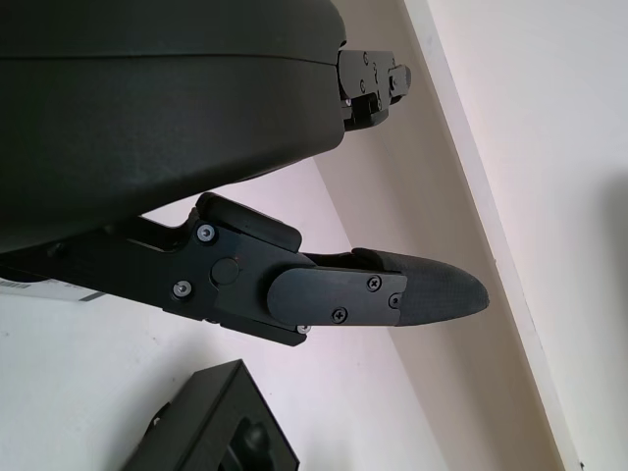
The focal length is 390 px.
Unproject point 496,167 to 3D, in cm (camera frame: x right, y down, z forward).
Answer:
(19.9, -7.2, 41.7)

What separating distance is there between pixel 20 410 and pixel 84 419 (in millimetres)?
24

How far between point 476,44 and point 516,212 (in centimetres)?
18.6

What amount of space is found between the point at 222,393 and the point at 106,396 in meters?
0.047

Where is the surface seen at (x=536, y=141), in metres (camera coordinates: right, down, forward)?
(0.234, -0.096, 0.401)

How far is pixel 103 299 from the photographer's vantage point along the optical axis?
16.9 centimetres

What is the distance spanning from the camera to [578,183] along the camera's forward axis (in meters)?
0.410

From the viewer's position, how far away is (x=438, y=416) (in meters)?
0.580

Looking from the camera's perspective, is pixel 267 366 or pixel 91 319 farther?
pixel 267 366

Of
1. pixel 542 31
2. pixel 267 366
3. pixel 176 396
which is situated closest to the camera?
pixel 176 396

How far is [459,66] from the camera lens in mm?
383

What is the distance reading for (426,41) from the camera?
0.353 metres

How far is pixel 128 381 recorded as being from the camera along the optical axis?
167mm

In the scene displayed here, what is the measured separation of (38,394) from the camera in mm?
135

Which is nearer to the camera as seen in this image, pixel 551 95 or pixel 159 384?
pixel 159 384

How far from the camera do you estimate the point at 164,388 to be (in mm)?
183

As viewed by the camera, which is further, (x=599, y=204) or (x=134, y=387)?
(x=599, y=204)

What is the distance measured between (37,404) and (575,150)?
1.566 ft

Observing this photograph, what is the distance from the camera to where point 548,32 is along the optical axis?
1.183 ft

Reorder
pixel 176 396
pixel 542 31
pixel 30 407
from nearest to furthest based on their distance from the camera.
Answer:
1. pixel 30 407
2. pixel 176 396
3. pixel 542 31

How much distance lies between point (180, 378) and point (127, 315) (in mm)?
43

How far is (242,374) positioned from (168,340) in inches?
1.65

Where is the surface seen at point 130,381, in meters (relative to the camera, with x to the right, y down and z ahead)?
(-0.080, 0.065, 0.168)
